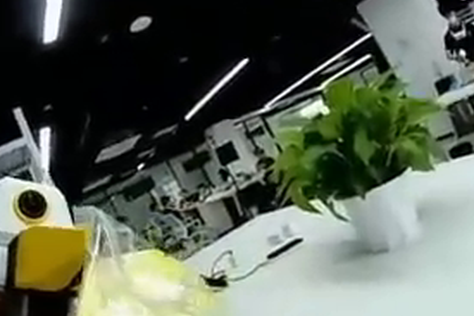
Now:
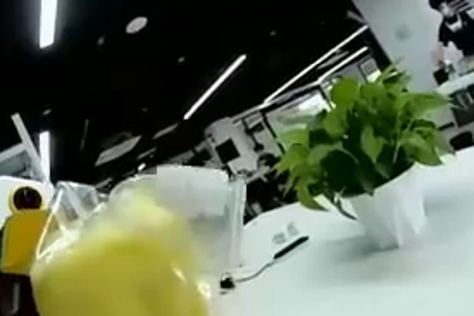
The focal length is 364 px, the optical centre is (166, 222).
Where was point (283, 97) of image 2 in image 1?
[285, 102]
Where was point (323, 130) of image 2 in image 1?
[317, 132]
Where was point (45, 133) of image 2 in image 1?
[46, 129]
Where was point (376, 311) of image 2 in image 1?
[364, 311]
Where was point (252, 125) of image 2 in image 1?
[253, 128]
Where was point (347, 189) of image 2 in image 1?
[340, 191]
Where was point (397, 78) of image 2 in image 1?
[393, 83]
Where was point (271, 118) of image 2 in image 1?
[272, 122]
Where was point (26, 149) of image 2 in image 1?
[27, 144]
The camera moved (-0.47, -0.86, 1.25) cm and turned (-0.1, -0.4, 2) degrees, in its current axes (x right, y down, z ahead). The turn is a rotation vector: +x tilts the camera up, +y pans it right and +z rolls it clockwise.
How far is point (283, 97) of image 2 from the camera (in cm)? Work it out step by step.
Match in image 1: (285, 102)
Lens distortion: too large to triangulate
Depth by eye ≈ 518.1 cm
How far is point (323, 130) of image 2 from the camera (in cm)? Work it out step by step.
Match in image 1: (317, 132)
Lens distortion: too large to triangulate
Depth by eye ≈ 58.4 cm
